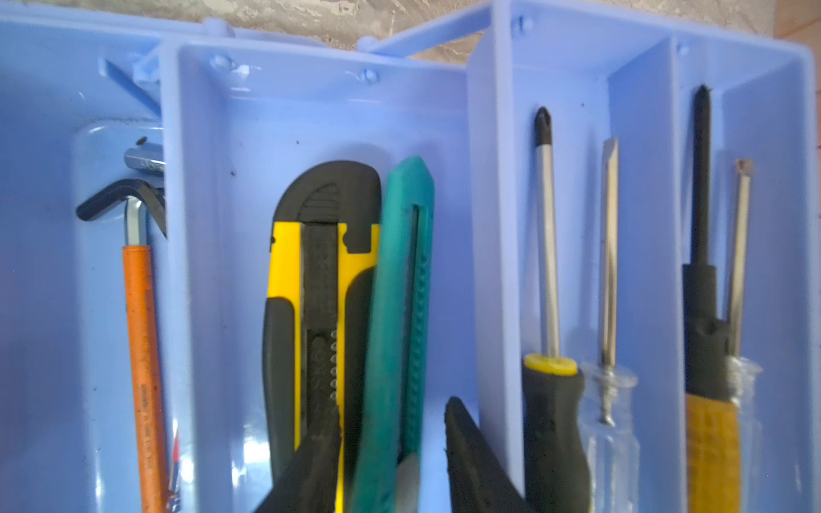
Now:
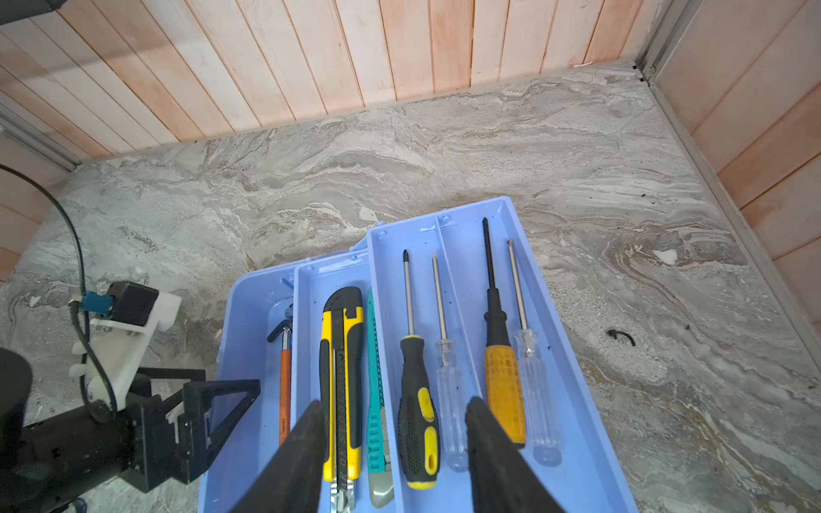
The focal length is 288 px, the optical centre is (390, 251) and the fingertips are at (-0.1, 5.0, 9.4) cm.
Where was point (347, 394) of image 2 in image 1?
[340, 443]
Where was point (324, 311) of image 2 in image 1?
[280, 217]
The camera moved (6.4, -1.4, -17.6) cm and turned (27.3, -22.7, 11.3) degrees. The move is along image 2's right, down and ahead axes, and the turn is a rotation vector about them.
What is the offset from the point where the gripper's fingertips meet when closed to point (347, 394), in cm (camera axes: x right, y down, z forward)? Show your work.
Match in image 1: (340, 443)
Lens distortion: small
With the camera's turn undone = (340, 443) rotated by (-27.3, 22.7, -11.3) degrees = (557, 793)
Disparity in y = 793 - 394 = 399 px
Pixels from centre = 793 - 251 = 542 px
Depth = (focal length × move down - pixels from centre × move ahead) / disparity = (288 × (-1.4) - 542 × (-17.6)) / 399 = (-403.2 - (-9539.2)) / 399 = 9136 / 399 = 22.9 cm
Right of the camera ≈ -3.4 cm
Down from the camera ≈ 10.7 cm
Offset = (right, down, depth) - fingertips = (-3.4, 10.7, 22.9) - (-0.1, 5.0, 9.4) = (-3.3, 5.7, 13.5) cm
Between the fingers? no
